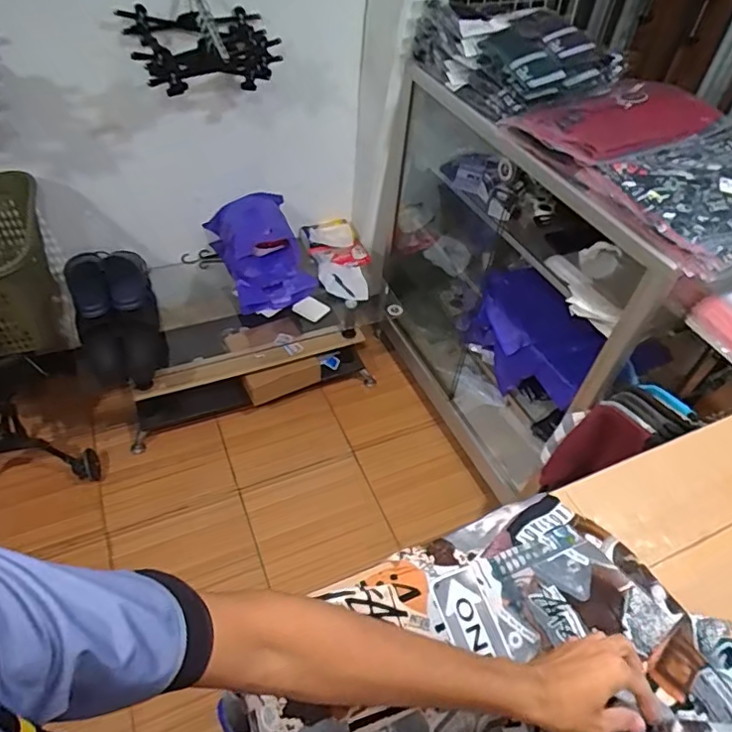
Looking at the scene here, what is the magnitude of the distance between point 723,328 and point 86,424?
1.82 meters

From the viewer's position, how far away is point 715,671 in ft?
1.84

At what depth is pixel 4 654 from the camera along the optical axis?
0.899 ft

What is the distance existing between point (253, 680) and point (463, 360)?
1529 millimetres

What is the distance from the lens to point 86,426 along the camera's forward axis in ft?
6.05

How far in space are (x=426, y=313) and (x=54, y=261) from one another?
1.23 meters

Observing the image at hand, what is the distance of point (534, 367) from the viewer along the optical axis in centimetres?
141.6

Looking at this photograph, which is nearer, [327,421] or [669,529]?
[669,529]

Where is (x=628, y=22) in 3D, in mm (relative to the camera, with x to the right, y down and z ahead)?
(1097, -1437, 2301)

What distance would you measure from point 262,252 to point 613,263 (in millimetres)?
993

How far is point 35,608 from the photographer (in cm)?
28.6

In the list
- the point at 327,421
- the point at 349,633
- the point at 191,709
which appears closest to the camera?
the point at 349,633

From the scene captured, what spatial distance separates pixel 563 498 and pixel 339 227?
58.29 inches

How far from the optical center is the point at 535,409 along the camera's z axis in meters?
1.55

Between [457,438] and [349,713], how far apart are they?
4.623 ft

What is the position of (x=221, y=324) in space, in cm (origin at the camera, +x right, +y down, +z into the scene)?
(-50.0, -14.3, 190.8)

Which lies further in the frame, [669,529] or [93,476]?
[93,476]

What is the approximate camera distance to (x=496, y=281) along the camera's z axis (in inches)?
61.58

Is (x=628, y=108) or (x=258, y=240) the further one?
(x=258, y=240)

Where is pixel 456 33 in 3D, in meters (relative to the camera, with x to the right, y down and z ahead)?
(0.215, -0.788, 1.304)

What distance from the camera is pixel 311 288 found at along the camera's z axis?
176.2 cm

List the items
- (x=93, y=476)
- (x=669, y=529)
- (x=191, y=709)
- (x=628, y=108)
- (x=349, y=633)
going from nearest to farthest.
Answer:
(x=349, y=633) < (x=669, y=529) < (x=628, y=108) < (x=191, y=709) < (x=93, y=476)

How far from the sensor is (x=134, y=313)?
4.972ft
